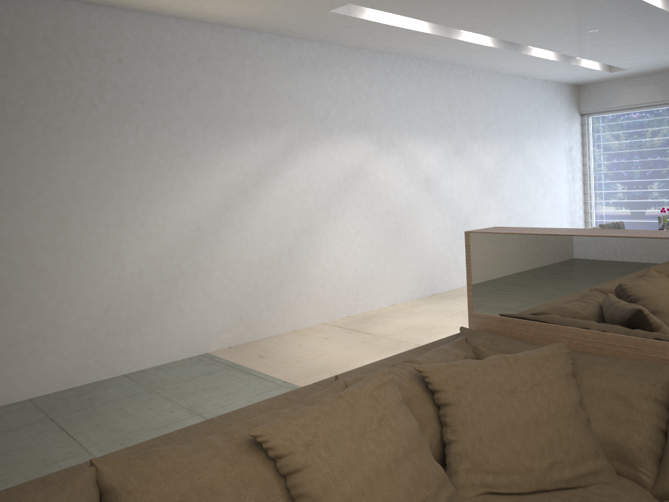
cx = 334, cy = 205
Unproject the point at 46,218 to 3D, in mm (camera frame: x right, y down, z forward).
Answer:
(-1813, 83, 3639)

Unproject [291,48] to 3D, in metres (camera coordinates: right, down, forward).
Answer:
(-0.37, -1.35, 4.94)

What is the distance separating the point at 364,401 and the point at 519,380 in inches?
18.7

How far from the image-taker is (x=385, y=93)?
18.8 ft

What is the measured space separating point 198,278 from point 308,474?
3.23 meters

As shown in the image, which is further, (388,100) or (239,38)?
(388,100)

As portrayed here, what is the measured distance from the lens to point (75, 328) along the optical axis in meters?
3.75

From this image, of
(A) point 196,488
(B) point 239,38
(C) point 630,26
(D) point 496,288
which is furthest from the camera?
(C) point 630,26

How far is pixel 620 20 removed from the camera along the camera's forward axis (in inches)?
194

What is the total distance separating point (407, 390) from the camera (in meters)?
1.65

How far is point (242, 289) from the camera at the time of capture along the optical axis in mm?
4589

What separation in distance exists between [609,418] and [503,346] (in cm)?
40

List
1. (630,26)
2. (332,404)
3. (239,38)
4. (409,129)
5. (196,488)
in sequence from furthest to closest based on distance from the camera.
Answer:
(409,129) → (630,26) → (239,38) → (332,404) → (196,488)

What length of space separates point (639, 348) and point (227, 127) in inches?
134

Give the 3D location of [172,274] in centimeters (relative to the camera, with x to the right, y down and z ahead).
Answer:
(-118, 50, 420)

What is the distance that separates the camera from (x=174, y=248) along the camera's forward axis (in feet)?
13.8

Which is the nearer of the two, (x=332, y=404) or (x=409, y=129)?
(x=332, y=404)

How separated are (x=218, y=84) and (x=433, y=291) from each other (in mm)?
3204

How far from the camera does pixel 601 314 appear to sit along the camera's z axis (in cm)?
192

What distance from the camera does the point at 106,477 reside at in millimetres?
1176

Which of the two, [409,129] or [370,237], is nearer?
[370,237]

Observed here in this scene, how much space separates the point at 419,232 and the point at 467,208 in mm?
884

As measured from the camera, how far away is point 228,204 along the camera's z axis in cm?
451
